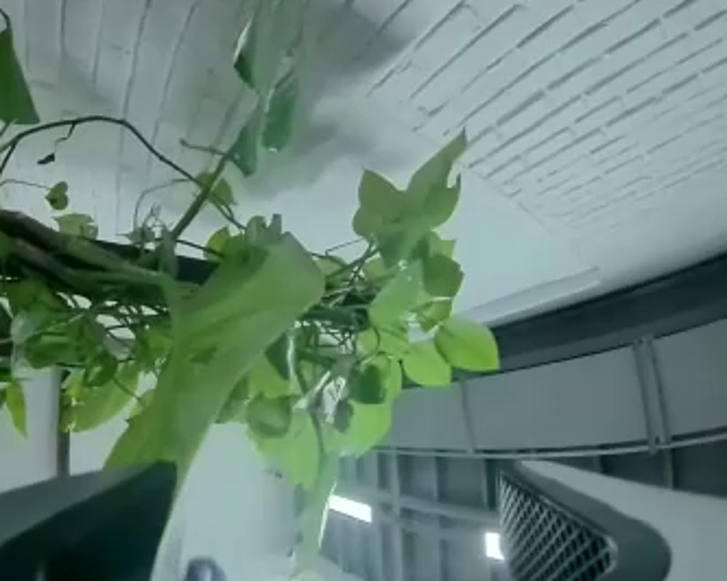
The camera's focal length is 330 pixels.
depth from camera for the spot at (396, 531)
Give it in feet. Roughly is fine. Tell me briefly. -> Maybe 10 ft.
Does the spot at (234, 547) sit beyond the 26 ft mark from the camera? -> no
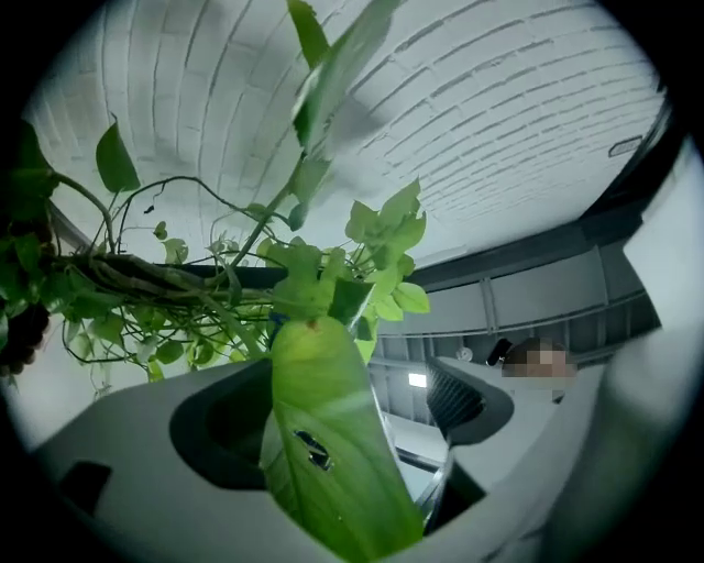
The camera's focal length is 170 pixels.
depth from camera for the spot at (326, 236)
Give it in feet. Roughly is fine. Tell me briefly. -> Maybe 3 ft.
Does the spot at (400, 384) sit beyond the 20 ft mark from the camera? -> no
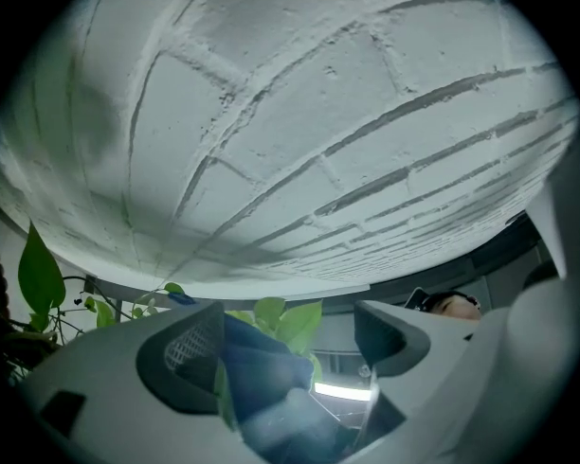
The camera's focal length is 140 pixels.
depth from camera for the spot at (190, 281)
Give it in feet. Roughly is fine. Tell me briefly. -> Maybe 2 ft.
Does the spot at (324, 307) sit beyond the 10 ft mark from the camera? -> no
